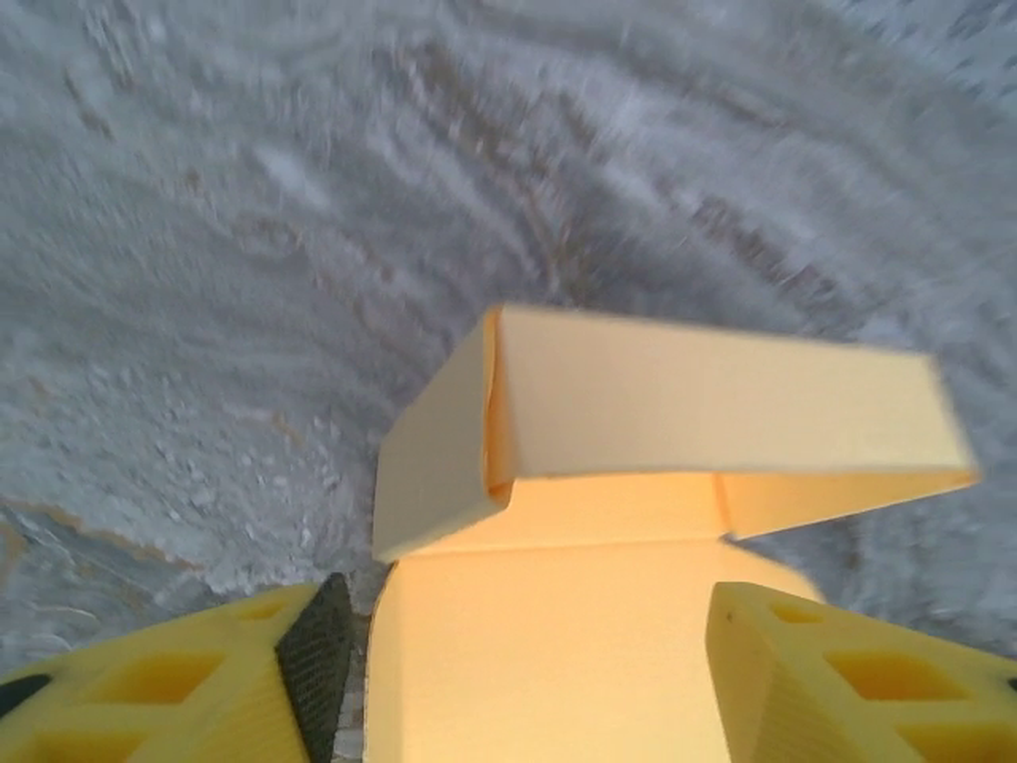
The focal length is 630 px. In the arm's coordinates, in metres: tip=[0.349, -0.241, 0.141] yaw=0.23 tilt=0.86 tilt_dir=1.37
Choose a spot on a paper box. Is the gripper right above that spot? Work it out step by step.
Paper box: pixel (569, 469)
Going straight down, the gripper lands at: (356, 600)
Gap right in the image ≈ 0.021 m
Gap up in the image ≈ 0.027 m
Image right, in the arm's axes = (cos(yaw), sin(yaw)) = (cos(0.23), sin(0.23)) = (0.974, 0.228)
Image up, in the arm's axes = (-sin(yaw), cos(yaw)) = (-0.228, 0.974)
Move = gap right × image right + gap up × image up = 0.021 × (0.974, 0.228) + 0.027 × (-0.228, 0.974) = (0.014, 0.031) m
Target = tip + move = (0.349, -0.241) + (0.014, 0.031) = (0.363, -0.210) m
Distance to move = √(0.014² + 0.031²) = 0.034 m
Lined up (within 0.02 m)? 0.034 ≥ 0.02, so no
